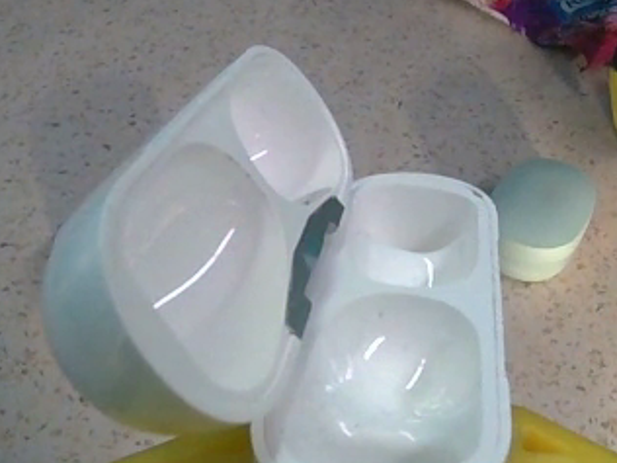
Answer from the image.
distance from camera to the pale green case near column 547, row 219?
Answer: The camera is 0.302 meters from the pale green case near column 547, row 219.
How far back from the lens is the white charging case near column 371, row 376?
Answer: Estimated at 0.071 meters.
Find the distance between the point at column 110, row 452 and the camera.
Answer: It's about 0.259 meters away.
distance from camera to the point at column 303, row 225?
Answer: Close to 0.083 meters.
